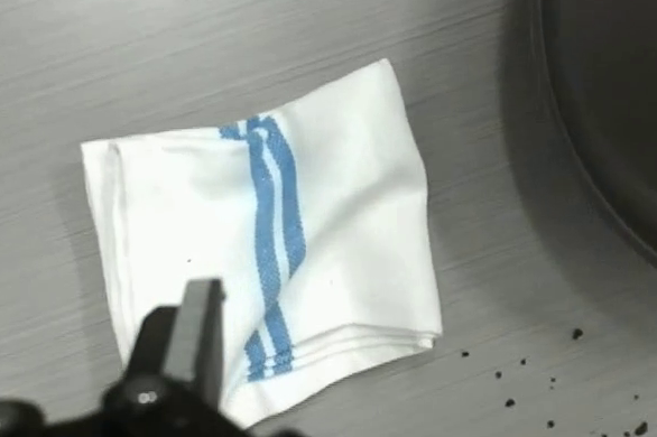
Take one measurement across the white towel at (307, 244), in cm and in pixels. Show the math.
True span ≈ 16.4 cm
Edges: (107, 300), (425, 212)
Span in pixels = √((425 − 107)² + (300 − 212)²) = 330 px
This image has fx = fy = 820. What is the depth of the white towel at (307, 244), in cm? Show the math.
Depth = focal length × true span ÷ span in pixels = 820 × 16.4 ÷ 330 = 40.8 cm
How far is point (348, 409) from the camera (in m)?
0.437
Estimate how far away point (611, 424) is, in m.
0.460
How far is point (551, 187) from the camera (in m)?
0.436
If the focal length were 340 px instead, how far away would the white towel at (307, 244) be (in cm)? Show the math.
Depth = focal length × true span ÷ span in pixels = 340 × 16.4 ÷ 330 = 16.9 cm
